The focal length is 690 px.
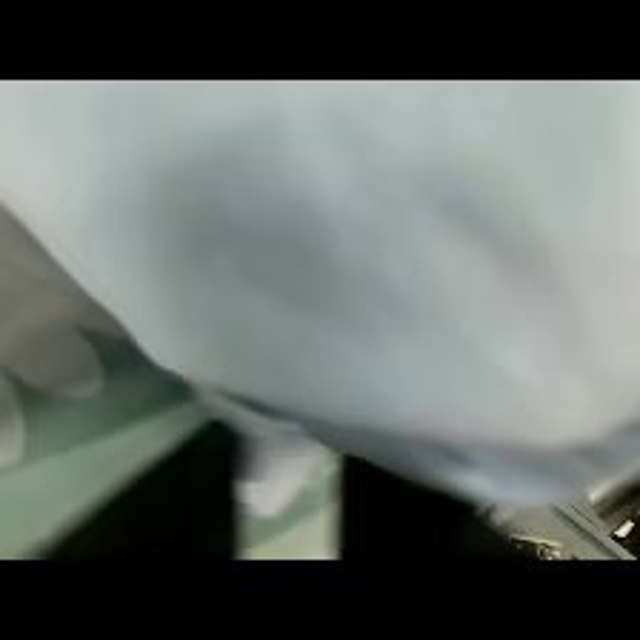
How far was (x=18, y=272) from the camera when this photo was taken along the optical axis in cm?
11.9

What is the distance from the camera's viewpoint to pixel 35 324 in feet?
0.41

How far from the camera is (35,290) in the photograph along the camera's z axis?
12.2cm

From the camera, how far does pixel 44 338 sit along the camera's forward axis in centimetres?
12.9
